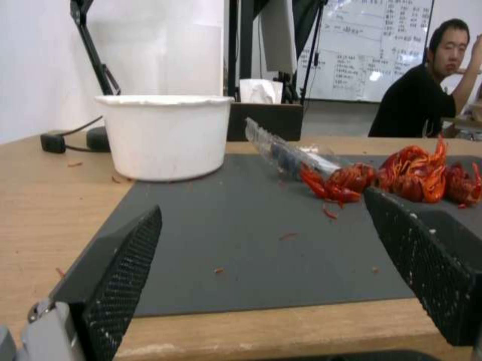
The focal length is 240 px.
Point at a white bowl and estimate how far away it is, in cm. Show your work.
Pixel: (164, 137)
Edges: (108, 138), (226, 138)
Size in pixels = 226 − 108 = 118 px
Actual size ≈ 17.8 cm
Depth = focal length × actual size ÷ size in pixels = 240 × 17.8 ÷ 118 = 36.2 cm
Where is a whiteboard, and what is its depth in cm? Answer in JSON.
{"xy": [372, 40], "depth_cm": 247.0}
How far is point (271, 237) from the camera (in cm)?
24.8
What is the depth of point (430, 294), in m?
0.08
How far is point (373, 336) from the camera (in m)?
0.16
